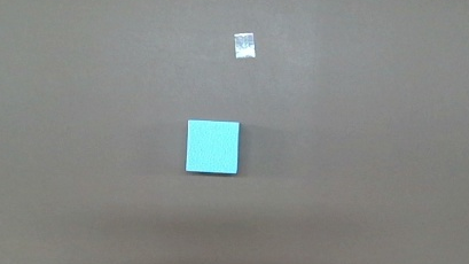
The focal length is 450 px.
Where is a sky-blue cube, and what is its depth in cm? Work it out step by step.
Pixel: (212, 141)
Edge pixels: (211, 173), (214, 120)
Span in the image = sqrt((214 - 211)**2 + (173 - 120)**2) = 53 px
True span ~ 6.2 cm
Depth = focal length * true span / span in the image = 450 * 6.2 / 53 = 52.6 cm
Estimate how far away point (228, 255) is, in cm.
60.0
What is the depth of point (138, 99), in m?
0.572
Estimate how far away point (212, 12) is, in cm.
55.4
